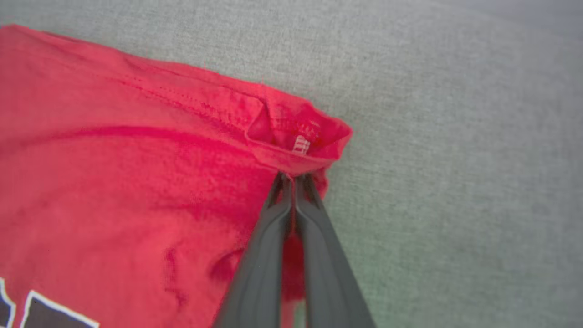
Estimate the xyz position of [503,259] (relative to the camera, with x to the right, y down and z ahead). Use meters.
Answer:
(0.121, 0.056, 0.120)

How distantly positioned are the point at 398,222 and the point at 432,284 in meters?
0.04

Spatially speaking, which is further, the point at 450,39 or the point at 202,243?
the point at 450,39

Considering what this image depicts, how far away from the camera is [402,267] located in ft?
0.39

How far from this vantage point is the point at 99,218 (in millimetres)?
119

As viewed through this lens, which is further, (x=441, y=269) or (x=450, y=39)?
(x=450, y=39)

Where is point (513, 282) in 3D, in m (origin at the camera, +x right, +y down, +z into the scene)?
(0.128, 0.069, 0.119)

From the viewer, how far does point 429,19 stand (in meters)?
0.14

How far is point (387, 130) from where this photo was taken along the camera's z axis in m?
0.13

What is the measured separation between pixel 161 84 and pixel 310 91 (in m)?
0.09

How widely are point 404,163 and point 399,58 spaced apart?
67 millimetres

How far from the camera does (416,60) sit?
0.14 m

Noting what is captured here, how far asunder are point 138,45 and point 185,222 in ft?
0.38

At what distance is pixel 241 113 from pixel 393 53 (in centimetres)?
10.3

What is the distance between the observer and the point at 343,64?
136 millimetres

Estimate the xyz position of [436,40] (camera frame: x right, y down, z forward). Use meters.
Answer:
(0.096, -0.079, 0.142)

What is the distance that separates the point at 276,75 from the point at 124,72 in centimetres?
9.3

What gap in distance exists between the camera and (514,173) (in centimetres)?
12.7

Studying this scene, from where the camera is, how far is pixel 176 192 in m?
0.12

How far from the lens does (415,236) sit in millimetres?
121

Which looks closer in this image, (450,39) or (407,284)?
(407,284)
